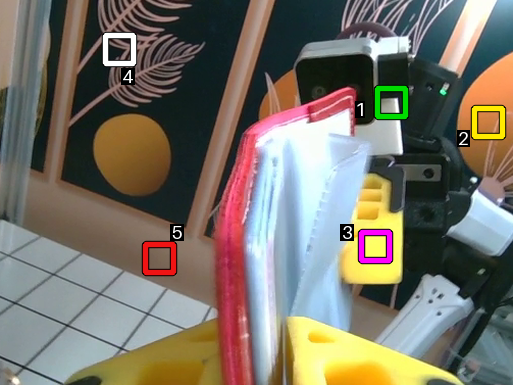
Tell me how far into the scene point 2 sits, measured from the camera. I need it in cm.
69.9
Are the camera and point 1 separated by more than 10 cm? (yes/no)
Yes.
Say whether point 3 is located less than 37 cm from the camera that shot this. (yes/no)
Yes.
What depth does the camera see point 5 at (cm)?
91.0
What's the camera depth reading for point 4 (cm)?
79.0
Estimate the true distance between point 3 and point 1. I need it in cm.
8.4
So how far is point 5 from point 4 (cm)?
45.0
